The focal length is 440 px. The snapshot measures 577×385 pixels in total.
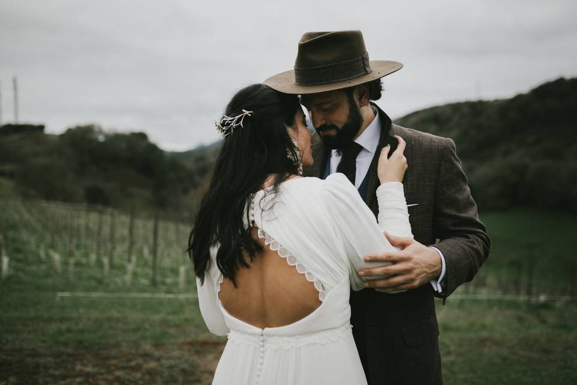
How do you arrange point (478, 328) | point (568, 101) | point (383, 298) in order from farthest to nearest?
point (568, 101)
point (478, 328)
point (383, 298)

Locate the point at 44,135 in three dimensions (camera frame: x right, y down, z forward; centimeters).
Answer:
(-2481, -577, 4488)

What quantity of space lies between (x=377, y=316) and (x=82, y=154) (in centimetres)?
5469

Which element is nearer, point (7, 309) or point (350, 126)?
point (350, 126)

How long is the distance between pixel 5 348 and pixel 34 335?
0.83m

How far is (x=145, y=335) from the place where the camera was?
23.2 ft

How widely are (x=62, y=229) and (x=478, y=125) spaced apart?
5749 cm

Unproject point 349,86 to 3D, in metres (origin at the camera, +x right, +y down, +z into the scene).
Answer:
(0.30, -0.52, 2.18)

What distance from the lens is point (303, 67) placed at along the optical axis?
2.22 m

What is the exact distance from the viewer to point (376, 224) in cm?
165

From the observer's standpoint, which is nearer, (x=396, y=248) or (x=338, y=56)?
(x=396, y=248)

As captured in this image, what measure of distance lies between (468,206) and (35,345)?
248 inches

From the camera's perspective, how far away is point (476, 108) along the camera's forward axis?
6831 cm

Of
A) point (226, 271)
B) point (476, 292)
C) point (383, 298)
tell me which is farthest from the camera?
point (476, 292)

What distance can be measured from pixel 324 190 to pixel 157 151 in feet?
180

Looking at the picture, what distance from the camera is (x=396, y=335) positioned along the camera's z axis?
2145 millimetres

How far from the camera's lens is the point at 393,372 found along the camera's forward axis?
2137 millimetres

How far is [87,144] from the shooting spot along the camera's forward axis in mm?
51938

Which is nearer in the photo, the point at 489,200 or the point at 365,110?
the point at 365,110

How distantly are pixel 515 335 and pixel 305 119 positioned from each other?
823 cm

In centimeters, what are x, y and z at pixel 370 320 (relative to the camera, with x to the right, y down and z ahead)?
(40, 63, 218)

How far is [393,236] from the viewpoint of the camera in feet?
5.77

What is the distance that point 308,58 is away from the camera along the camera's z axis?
7.25ft
